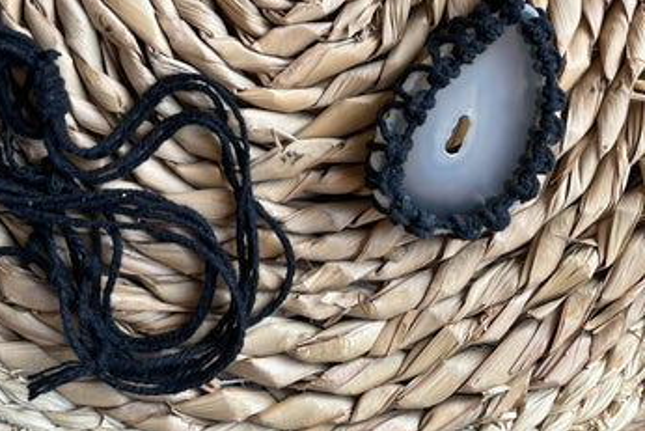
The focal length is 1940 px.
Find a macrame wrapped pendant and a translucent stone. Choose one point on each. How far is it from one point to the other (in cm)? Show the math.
Macrame wrapped pendant: at (470, 125), depth ~ 55.8 cm
Translucent stone: at (474, 127), depth ~ 55.8 cm
Difference across the image ~ 0.1 cm
Depth difference = 55.8 - 55.8 = 0.0 cm
Straight-line distance = sqrt(difference across the image**2 + depth difference**2) = sqrt(0.1**2 + 0.0**2) = 0.1 cm
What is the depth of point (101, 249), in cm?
56.4
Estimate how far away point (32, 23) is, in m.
0.566
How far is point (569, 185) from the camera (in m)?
0.574
